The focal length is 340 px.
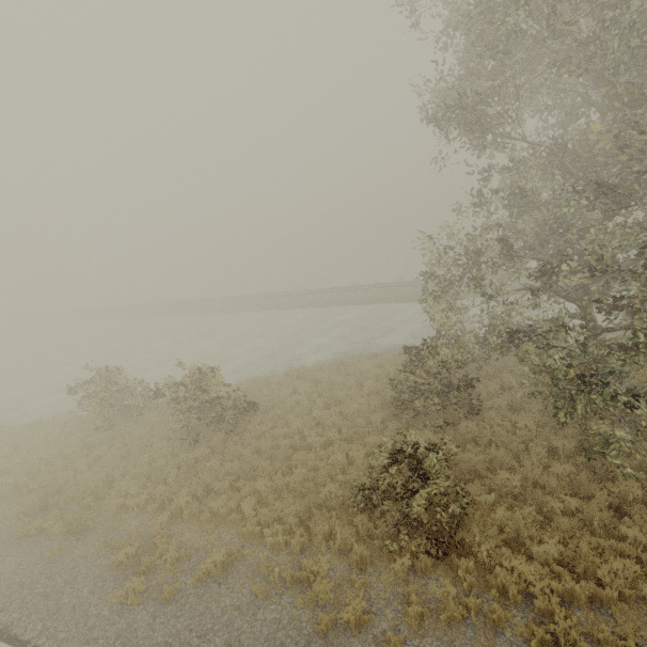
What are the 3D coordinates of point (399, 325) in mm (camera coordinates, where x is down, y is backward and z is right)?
(160, -24750, 5498)

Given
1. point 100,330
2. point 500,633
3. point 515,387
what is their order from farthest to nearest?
1. point 100,330
2. point 515,387
3. point 500,633

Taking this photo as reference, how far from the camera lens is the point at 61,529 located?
9.59m

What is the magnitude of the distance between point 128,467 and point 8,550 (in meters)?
3.65

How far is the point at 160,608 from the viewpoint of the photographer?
750 cm

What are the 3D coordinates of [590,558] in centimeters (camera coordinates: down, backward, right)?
(477, -690, 540)

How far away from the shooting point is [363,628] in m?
6.58

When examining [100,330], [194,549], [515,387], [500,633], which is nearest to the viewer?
[500,633]

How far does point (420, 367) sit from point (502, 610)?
6.34 metres

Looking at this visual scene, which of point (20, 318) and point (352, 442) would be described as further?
point (20, 318)

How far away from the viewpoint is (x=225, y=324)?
110ft

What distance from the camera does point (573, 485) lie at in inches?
351

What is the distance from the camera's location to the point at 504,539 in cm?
796

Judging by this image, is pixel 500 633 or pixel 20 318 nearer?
pixel 500 633

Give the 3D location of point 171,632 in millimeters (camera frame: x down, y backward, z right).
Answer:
(6489, -6978, -3190)

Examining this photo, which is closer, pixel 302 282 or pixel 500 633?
pixel 500 633

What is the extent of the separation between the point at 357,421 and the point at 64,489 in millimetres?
10807

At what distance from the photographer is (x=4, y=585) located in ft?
28.2

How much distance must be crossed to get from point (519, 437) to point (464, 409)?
2076 mm

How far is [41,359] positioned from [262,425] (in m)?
31.1

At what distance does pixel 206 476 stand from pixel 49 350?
35.0 metres
